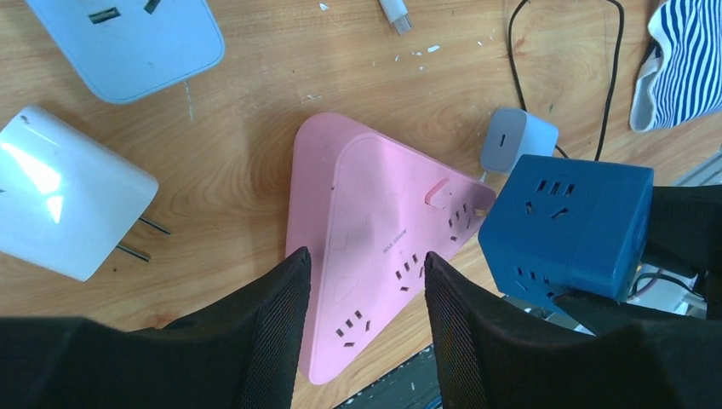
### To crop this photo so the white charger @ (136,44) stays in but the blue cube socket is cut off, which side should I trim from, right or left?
right

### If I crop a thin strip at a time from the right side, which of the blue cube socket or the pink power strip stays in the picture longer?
the pink power strip

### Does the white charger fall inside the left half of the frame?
yes

